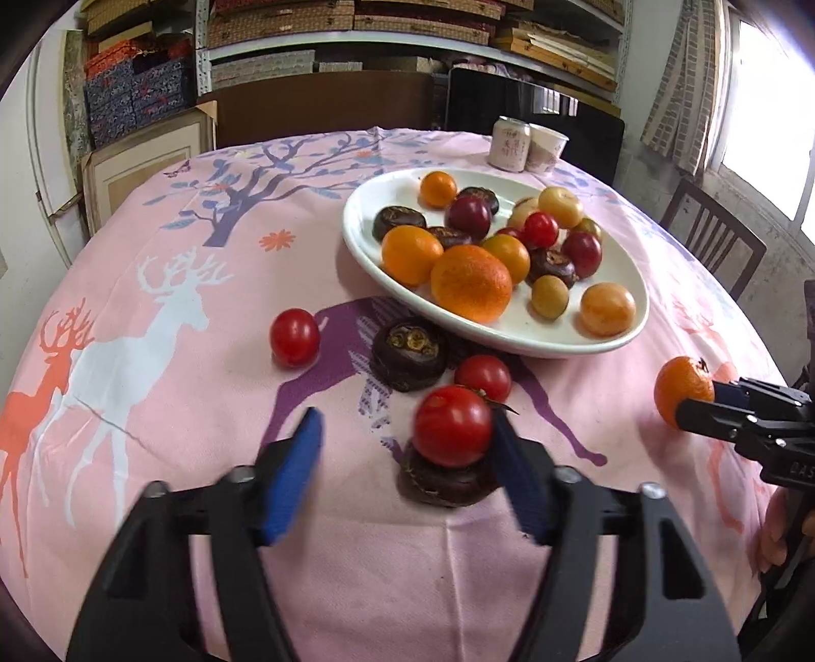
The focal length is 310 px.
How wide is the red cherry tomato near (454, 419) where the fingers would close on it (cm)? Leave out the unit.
2.7
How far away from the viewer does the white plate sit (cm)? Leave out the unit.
25.6
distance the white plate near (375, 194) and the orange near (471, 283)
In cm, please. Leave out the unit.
15.0
